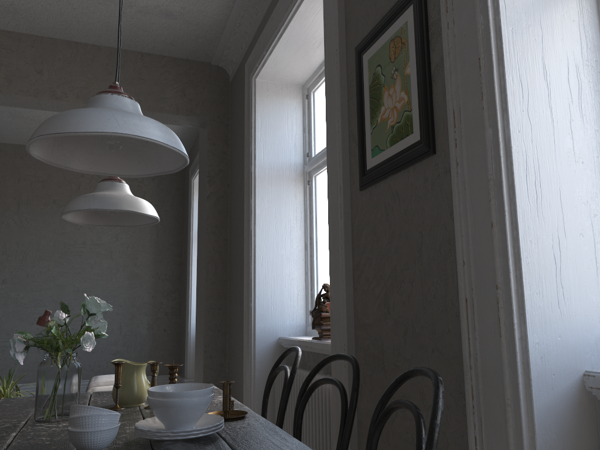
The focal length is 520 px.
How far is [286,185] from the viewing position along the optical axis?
377cm

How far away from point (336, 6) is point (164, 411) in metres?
1.83

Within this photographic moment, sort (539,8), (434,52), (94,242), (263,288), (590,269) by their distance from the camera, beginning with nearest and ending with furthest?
(590,269), (539,8), (434,52), (263,288), (94,242)

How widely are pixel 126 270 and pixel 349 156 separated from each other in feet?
18.2

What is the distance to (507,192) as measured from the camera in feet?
4.25

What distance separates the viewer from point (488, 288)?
132cm

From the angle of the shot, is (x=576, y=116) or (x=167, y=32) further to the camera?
(x=167, y=32)

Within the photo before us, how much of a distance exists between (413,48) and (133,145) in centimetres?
96

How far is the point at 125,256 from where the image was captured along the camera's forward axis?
6994 mm

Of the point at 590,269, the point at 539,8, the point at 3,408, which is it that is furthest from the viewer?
the point at 3,408

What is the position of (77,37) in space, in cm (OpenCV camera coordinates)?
(-199, -152, 421)

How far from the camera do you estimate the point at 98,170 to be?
1.46 m

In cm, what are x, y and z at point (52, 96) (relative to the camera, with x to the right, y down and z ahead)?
(-215, -102, 413)

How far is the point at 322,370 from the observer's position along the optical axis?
2.95 m

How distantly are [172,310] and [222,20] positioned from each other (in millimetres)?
4337

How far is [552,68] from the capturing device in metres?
1.40

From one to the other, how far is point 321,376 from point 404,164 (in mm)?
1452

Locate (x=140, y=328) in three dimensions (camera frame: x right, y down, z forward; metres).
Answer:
(-2.42, 1.38, 6.92)

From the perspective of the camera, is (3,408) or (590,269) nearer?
(590,269)

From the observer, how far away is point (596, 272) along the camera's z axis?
134 centimetres

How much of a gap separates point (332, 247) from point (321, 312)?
2.70 ft

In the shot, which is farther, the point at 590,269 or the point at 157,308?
the point at 157,308

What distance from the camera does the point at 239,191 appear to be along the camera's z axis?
417cm
